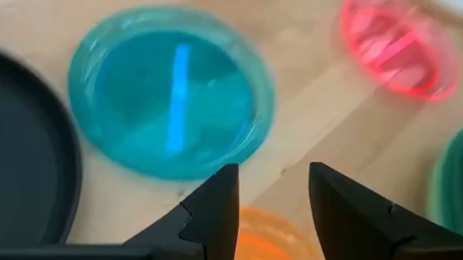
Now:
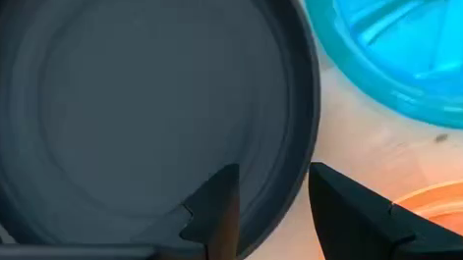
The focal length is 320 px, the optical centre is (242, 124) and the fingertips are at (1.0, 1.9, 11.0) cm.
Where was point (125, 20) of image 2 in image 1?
out of view
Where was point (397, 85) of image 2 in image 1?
[148, 160]
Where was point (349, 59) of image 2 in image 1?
[115, 147]
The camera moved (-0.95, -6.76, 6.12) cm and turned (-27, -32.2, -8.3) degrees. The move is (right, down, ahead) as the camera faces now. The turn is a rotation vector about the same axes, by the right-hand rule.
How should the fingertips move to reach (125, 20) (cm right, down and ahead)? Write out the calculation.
Match in image 1: out of view, so can't triangulate
Estimated depth ≈ 18.4 cm
Right of the camera = (x − centre x) × depth ÷ focal length = (125 − 242) × 18.4 ÷ 320 = -6.7 cm
Down from the camera = (y − centre y) × depth ÷ focal length = (20 − 124) × 18.4 ÷ 320 = -6.0 cm
Offset = (right, down, depth) − fingertips = (-6.7, -6.0, 18.4) − (1.0, 1.9, 11.0) = (-7.7, -7.9, 7.4) cm
Would closing now pinch that exact spot? no
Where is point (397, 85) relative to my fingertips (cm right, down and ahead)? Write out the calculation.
Match in image 1: (148, 160)
Lens distortion: small
Without the rotation = (148, 160) rotated by (27, 32.2, 8.3) degrees = (343, -1)
Disparity in y = -1 − 85 = -86 px
Pixels from centre = -1 − 124 = -125 px
Depth = (focal length × move down − pixels from centre × move ahead) ÷ disparity = (320 × (-6.76) − (-125) × 6.12) ÷ (-86) = (-2163.2 − (-765)) ÷ (-86) = -1398.2 ÷ (-86) = 16.3 cm
Right of the camera = (x − centre x) × depth ÷ focal length = (397 − 242) × 16.3 ÷ 320 = 7.9 cm
Down from the camera = (y − centre y) × depth ÷ focal length = (85 − 124) × 16.3 ÷ 320 = -2.0 cm
Offset = (right, down, depth) − fingertips = (7.9, -2.0, 16.3) − (1.0, 1.9, 11.0) = (6.9, -3.9, 5.3) cm
Would closing now pinch that exact spot? no
